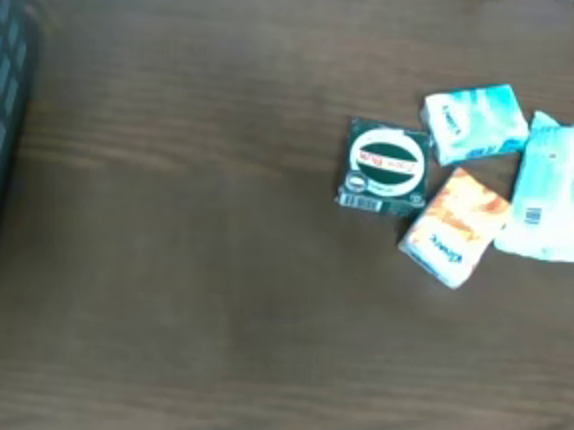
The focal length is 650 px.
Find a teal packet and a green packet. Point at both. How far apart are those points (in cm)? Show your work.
Teal packet: at (473, 117), depth ≈ 49.6 cm
Green packet: at (383, 185), depth ≈ 47.4 cm
Offset in the image plane ≈ 8.9 cm
Depth offset = 49.6 − 47.4 = 2.2 cm
Total distance = √(offset in the image plane² + depth offset²) = √(8.9² + 2.2²) = 9.2 cm
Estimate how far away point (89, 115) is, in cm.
48.6
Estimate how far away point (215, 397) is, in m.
0.429
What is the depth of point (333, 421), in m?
0.435
